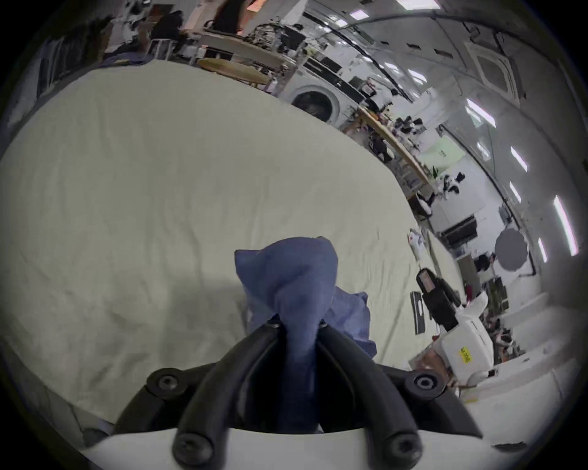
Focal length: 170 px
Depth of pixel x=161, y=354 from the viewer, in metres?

~0.140 metres

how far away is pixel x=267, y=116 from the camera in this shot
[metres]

~0.527 metres

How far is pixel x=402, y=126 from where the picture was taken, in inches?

~125.4 inches

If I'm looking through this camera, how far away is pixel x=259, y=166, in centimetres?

~38.1 centimetres

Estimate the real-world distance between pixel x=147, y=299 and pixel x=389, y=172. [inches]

~56.5 inches

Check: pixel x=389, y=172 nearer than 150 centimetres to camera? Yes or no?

yes

